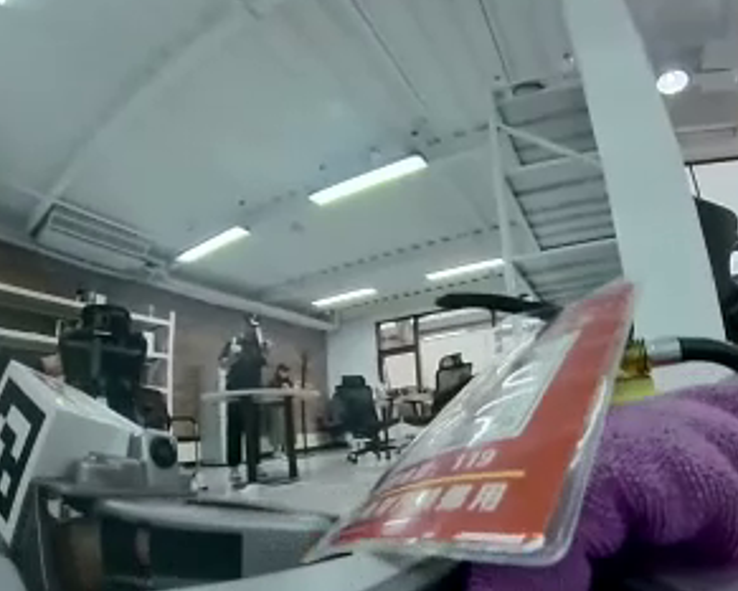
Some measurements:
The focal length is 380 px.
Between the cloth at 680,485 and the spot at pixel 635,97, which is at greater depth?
The spot at pixel 635,97 is the farther one.
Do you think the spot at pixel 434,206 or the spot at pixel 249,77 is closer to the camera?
The spot at pixel 249,77.
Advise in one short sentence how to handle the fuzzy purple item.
Grip it gently but firmly, since it looks soft and will squash under pressure.
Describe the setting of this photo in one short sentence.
It is an indoor office or workshop space with a high ceiling, long lights, shelves and rolling chairs.
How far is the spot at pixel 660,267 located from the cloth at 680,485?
Estimated: 1.2m.
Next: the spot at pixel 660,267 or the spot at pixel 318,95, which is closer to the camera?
Pretty sure it's the spot at pixel 660,267.
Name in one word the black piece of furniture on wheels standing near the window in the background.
Chair
